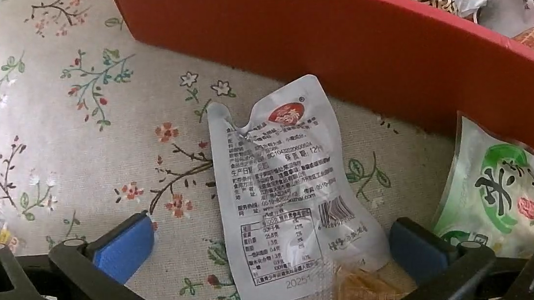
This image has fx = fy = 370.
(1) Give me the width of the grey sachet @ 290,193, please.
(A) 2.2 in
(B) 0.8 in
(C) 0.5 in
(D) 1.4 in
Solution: A
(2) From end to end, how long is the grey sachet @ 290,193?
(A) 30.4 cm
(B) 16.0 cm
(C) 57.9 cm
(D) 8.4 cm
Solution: D
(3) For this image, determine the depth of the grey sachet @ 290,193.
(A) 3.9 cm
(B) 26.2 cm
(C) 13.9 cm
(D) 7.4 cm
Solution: C
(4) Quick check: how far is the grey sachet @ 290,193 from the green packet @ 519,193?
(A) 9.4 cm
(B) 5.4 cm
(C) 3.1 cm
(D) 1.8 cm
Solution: A
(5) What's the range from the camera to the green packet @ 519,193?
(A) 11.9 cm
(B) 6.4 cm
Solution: A
